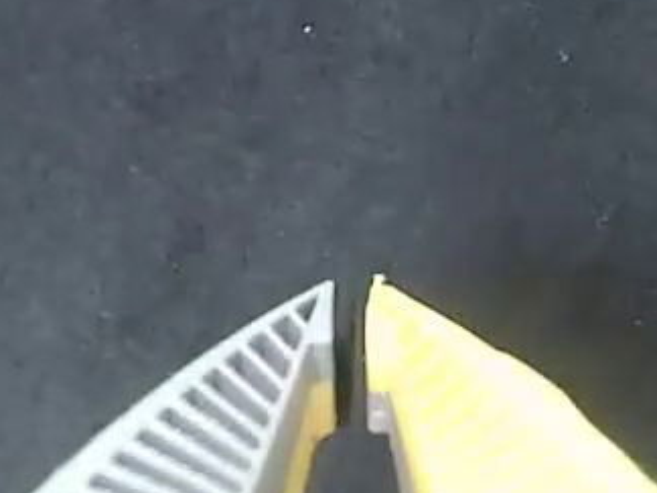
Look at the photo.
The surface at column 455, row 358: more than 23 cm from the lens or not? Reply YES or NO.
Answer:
NO
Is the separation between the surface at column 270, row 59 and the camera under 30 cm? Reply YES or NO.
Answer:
YES
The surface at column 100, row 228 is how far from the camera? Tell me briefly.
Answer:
Around 16.5 cm.
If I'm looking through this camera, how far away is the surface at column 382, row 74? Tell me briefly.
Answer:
About 15.9 cm from the camera.
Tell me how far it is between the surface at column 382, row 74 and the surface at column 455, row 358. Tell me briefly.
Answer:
It comes to 6.2 cm.
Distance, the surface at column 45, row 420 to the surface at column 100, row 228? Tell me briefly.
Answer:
That's roughly 3.5 cm.
